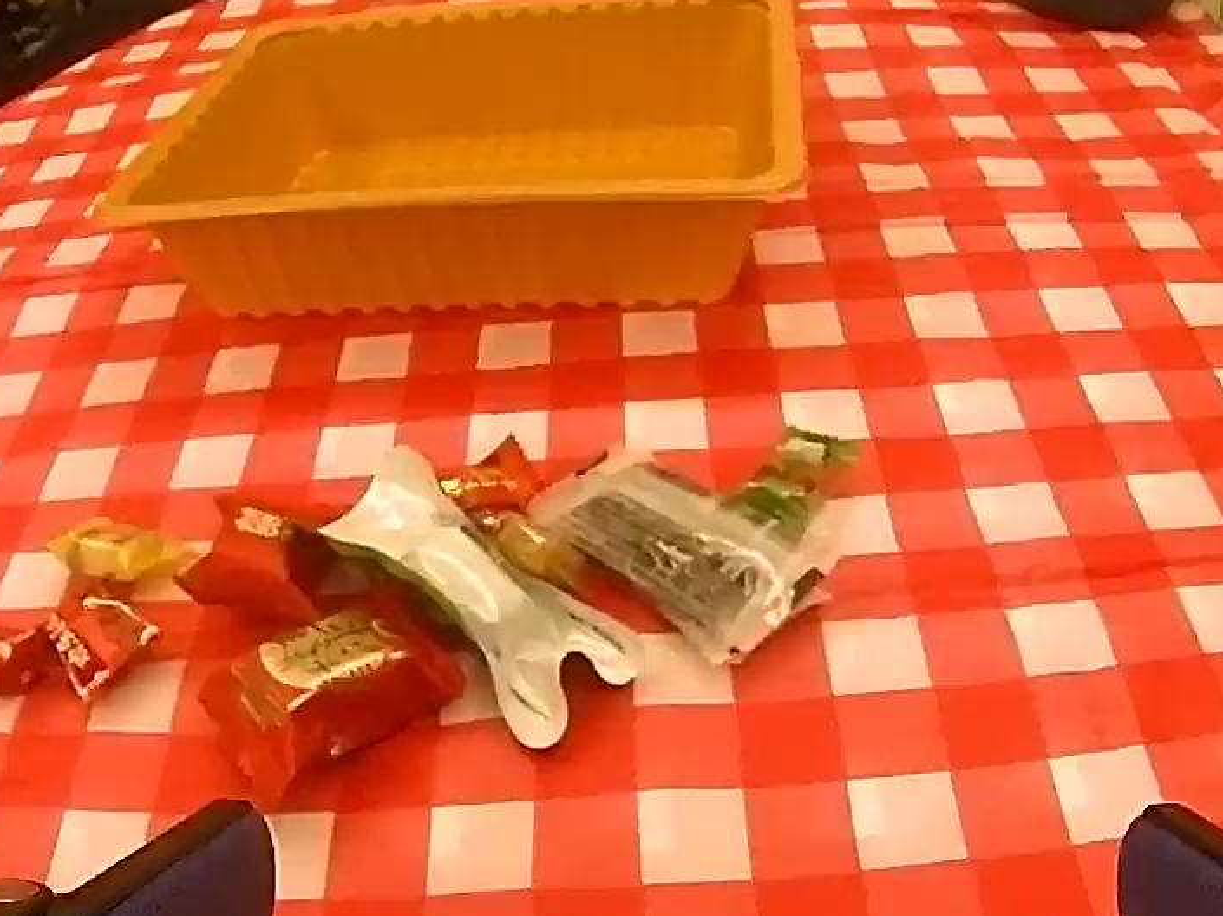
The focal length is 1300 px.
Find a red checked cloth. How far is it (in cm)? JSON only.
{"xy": [1196, 519], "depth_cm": 40.5}
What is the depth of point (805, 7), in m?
0.737
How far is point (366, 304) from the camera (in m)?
0.509
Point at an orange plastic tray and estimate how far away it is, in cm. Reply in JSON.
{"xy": [597, 144], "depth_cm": 61.5}
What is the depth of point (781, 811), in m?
0.334
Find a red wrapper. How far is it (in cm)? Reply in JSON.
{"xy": [318, 693], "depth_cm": 33.3}
